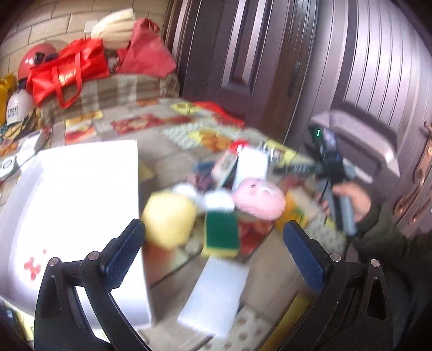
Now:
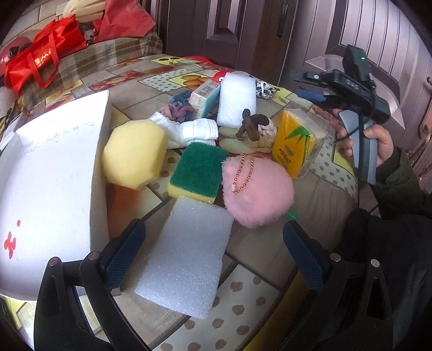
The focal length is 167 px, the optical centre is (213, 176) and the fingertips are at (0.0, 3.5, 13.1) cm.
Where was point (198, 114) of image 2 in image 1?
[218, 184]
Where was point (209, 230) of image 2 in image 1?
[231, 278]
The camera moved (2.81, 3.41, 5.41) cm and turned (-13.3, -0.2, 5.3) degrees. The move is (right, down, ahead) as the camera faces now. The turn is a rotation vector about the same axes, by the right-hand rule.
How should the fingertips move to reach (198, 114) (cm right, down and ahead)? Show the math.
Match in image 1: (218, 184)
Lens distortion: too large to triangulate
Depth: about 21.4 cm
Right of the camera: about -2.0 cm
Down from the camera: about -8.5 cm
Offset = (right, down, depth) - fingertips = (-2.0, -8.5, 21.4) - (0.0, 3.5, 13.1) = (-2.0, -12.0, 8.3) cm
If I closed now, would that point be between the fingertips? no
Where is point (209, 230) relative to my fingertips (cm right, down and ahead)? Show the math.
Match in image 1: (231, 278)
Lens distortion: too large to triangulate
Depth: about 11.9 cm
Right of the camera: about -0.3 cm
Down from the camera: about 4.0 cm
Offset = (right, down, depth) - fingertips = (-0.3, 4.0, 11.9) - (0.0, 3.5, 13.1) = (-0.3, 0.5, -1.2) cm
If I closed now, would that point be between the fingertips? yes
